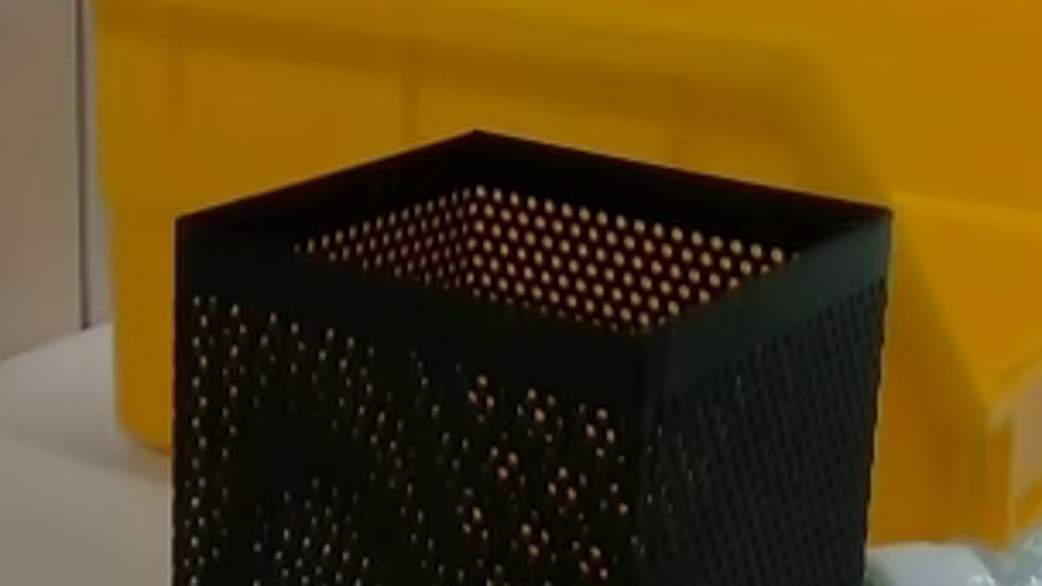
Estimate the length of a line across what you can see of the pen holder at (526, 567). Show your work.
True size ≈ 9.4 cm
Edges: (171, 535), (863, 539)
Apparent size = √((863 − 171)² + (539 − 535)²) = 692 px
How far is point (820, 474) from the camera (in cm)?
27.4
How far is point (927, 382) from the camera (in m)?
0.344
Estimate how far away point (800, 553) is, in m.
0.274
